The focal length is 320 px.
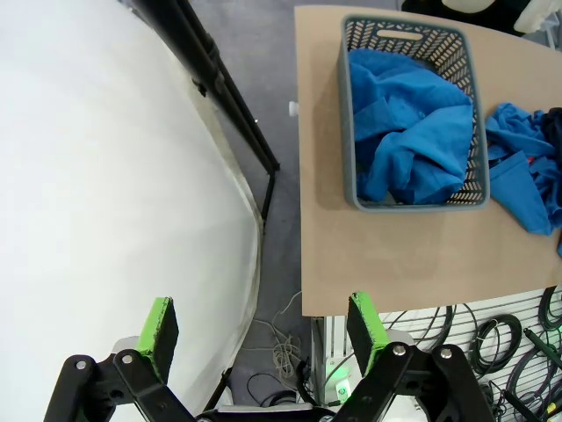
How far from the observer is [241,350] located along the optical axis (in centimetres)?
143.3

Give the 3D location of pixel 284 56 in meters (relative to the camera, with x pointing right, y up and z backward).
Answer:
(0.016, 0.745, -1.399)

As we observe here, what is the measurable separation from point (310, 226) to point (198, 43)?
365mm

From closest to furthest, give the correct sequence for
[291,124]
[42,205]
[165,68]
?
[42,205] < [165,68] < [291,124]

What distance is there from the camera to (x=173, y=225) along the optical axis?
64.7cm

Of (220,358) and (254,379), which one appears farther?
(254,379)

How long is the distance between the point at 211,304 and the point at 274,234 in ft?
1.99

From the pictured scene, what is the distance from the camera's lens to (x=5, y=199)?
24.0 cm

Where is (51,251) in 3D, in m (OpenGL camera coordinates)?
(-0.268, -0.045, -0.304)

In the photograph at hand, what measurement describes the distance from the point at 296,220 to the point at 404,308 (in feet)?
2.94

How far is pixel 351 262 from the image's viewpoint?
0.55 m

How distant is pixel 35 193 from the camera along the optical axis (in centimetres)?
29.1

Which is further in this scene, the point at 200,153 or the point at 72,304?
the point at 200,153

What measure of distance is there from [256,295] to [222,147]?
689mm

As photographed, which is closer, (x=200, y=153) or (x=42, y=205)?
(x=42, y=205)

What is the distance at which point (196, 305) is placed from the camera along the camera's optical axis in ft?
2.45

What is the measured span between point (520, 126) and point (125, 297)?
77.2 centimetres

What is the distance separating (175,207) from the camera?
2.245ft

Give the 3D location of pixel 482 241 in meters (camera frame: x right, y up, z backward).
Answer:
(0.397, -0.055, -0.540)

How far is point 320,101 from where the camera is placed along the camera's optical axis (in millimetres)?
540

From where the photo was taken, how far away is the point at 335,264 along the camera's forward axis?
0.55 m

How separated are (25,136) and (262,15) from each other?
4.738 ft

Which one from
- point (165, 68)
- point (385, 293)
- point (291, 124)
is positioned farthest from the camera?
point (291, 124)
